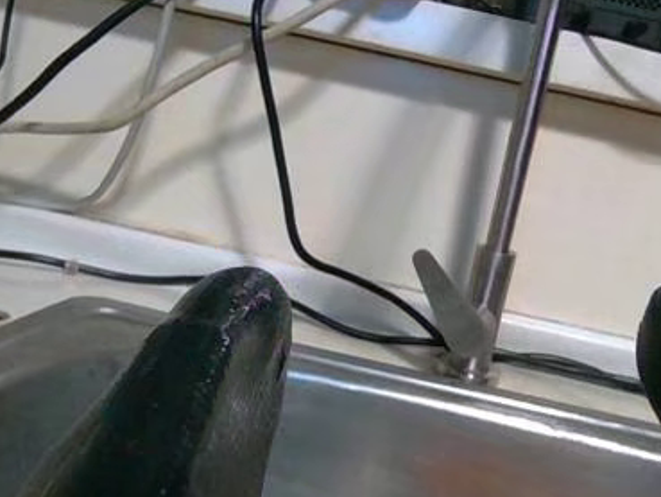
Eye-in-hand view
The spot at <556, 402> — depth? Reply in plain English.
From where the picture was taken, the spot at <556, 402> is about 17.6 inches away.
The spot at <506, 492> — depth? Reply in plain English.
From where the picture was taken, the spot at <506, 492> is about 17.0 inches away.
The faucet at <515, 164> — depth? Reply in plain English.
From where the picture was taken, the faucet at <515, 164> is about 17.4 inches away.
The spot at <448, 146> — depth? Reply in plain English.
From where the picture was taken, the spot at <448, 146> is about 20.1 inches away.
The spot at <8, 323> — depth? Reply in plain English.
From where the picture was taken, the spot at <8, 323> is about 16.9 inches away.
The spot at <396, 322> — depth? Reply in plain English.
From where the picture was taken, the spot at <396, 322> is about 20.5 inches away.
